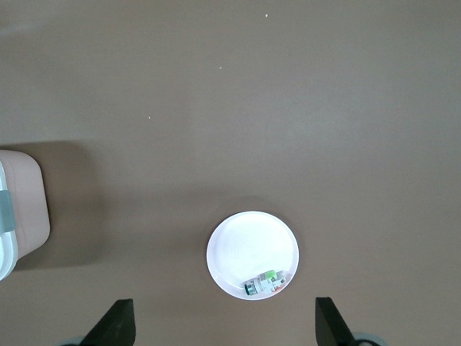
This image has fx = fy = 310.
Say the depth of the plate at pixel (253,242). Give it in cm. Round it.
62
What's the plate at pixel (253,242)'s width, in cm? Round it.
18
